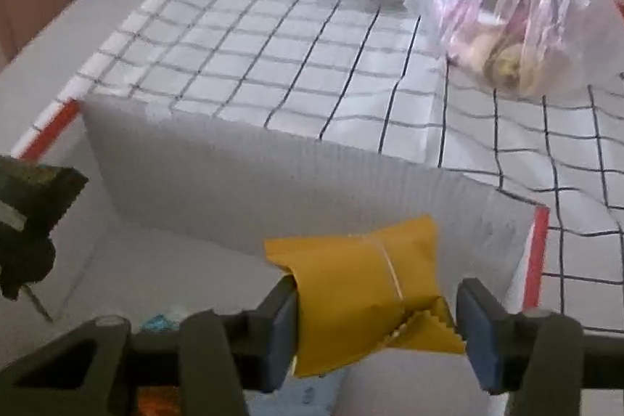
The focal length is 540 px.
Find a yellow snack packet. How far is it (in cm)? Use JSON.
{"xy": [369, 298], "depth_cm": 13.4}
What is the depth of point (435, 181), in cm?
26.1
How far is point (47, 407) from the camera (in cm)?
5.5
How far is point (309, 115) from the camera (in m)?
0.44
